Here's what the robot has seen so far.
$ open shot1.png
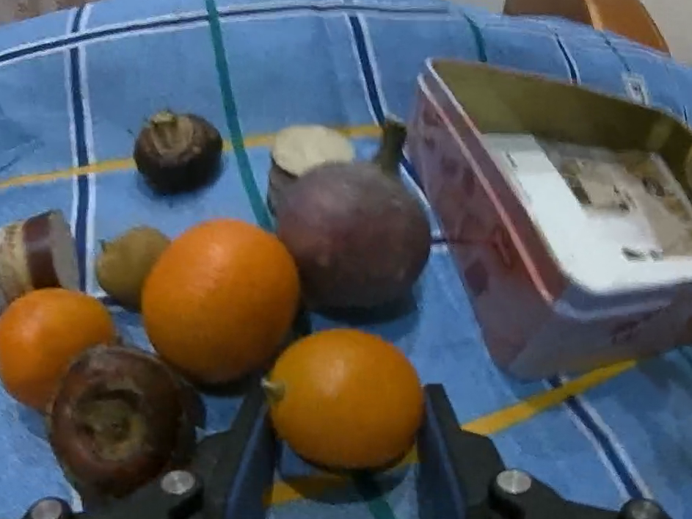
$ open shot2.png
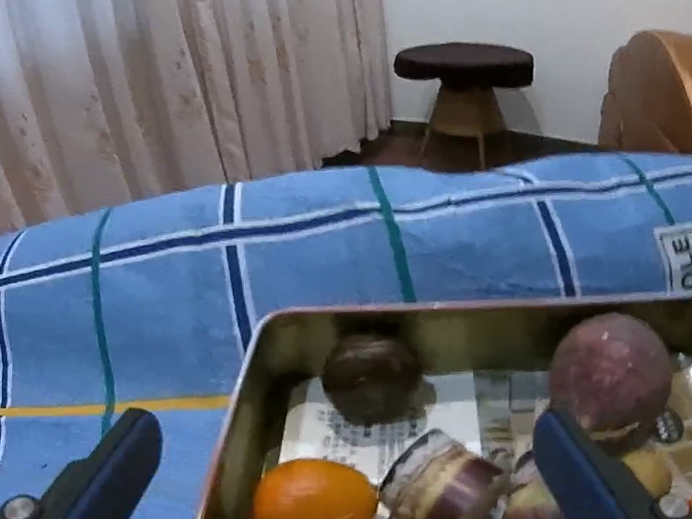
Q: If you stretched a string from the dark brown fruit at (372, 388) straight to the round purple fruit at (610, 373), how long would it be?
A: 8.8 centimeters.
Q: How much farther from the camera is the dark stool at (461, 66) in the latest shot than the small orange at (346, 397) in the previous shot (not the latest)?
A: 148.0 centimeters.
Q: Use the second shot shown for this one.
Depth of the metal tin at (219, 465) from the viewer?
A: 12.3 centimeters.
